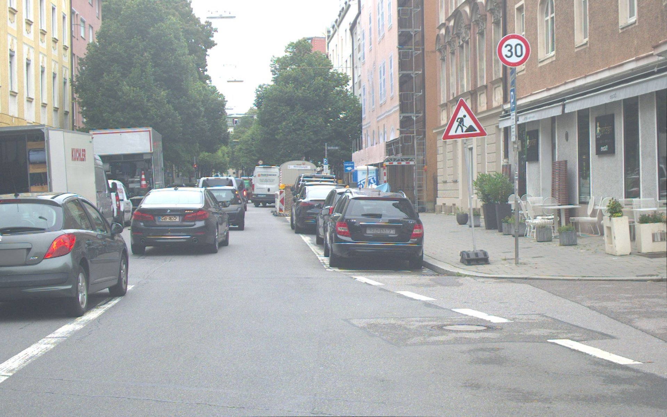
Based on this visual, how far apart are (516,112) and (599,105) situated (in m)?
9.99

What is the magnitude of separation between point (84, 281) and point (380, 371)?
5067 millimetres

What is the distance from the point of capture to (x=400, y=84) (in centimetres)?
6066

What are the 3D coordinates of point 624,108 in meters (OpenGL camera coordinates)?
(6.72, 2.17, -27.31)

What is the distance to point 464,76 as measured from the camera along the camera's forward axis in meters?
49.7

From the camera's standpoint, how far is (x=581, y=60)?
101ft

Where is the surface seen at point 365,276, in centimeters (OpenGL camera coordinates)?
(57, -119, -1977)

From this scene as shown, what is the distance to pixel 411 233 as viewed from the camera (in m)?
21.6

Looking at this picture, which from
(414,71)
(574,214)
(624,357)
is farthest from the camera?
(414,71)

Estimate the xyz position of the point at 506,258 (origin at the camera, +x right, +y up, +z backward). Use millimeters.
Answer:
(3263, -1003, -22130)

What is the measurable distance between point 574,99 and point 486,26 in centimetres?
1282

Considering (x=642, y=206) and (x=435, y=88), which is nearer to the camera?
(x=642, y=206)

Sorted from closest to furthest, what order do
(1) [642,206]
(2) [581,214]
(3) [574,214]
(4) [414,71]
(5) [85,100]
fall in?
(1) [642,206] → (3) [574,214] → (2) [581,214] → (4) [414,71] → (5) [85,100]

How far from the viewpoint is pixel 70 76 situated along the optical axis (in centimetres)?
6760

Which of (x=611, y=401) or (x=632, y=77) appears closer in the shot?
(x=611, y=401)

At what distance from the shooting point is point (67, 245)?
13566 millimetres

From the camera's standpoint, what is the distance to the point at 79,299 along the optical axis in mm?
13510

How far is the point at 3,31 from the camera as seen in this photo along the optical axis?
167 ft

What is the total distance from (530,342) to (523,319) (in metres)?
2.03

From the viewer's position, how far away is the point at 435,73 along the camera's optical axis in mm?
57090

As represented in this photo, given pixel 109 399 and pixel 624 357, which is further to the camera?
pixel 624 357

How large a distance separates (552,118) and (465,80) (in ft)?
51.6

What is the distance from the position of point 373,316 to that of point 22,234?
13.5 ft
